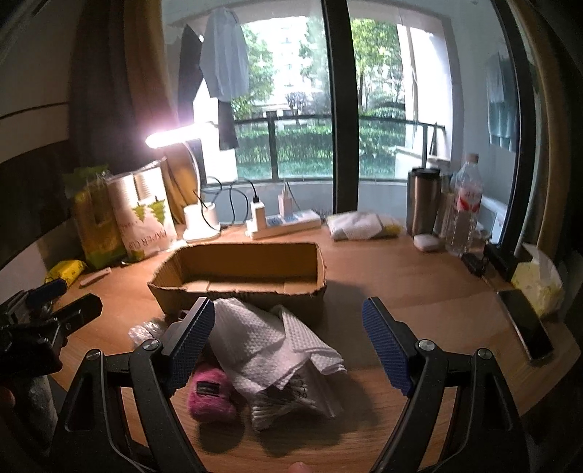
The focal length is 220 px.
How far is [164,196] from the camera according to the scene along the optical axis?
490mm

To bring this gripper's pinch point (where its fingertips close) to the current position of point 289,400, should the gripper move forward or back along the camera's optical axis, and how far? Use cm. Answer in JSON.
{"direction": "forward", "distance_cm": 4.9}

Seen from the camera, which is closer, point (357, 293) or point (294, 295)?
point (294, 295)

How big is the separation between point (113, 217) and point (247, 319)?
46.4cm

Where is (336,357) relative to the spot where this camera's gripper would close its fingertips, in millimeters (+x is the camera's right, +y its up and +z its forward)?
(51, -92, 82)

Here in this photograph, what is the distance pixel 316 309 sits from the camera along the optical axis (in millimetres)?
284

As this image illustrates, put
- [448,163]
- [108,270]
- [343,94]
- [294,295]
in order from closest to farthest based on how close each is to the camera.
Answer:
[294,295]
[108,270]
[343,94]
[448,163]

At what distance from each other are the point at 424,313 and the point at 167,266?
0.434 metres

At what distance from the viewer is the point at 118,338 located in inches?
10.33

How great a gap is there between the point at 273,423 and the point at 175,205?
2.072 ft

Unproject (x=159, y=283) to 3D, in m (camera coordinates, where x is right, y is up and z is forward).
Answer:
(-0.210, -0.075, 0.319)

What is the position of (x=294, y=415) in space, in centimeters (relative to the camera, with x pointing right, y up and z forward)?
(0.7, -18.8, 18.2)

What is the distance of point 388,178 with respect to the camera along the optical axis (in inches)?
79.87

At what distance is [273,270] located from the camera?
40.1cm

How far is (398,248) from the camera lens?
18.28 inches

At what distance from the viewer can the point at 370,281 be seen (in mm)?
378

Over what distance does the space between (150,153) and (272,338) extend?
58.4 centimetres

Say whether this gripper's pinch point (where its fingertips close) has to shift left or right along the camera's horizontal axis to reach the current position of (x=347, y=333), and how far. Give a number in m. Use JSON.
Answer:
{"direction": "right", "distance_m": 0.081}

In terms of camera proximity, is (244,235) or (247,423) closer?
(247,423)

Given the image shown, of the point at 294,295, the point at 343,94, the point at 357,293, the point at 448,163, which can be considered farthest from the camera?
the point at 448,163

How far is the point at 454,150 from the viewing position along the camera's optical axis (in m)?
1.641

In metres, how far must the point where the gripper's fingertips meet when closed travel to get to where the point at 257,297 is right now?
0.154

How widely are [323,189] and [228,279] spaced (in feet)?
1.724

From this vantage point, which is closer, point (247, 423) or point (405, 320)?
point (247, 423)

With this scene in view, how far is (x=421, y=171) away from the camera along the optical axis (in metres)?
0.444

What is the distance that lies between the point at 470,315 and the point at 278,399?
0.315 m

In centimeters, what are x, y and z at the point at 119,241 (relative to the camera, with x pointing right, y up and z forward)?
(-43.9, -0.8, 46.6)
